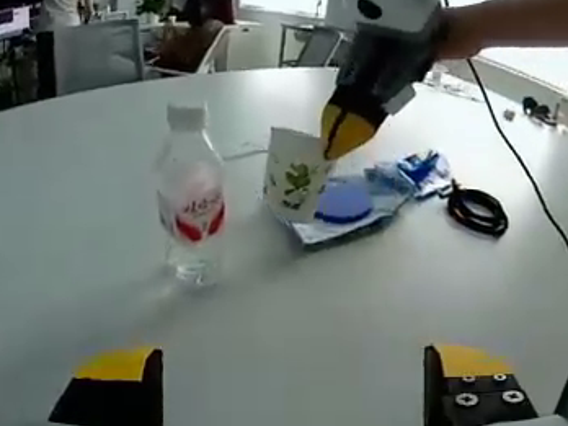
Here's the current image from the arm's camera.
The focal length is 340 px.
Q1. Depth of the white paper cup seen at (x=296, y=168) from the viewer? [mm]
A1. That's 309 millimeters.

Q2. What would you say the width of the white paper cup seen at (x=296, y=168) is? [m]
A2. About 0.058 meters across.

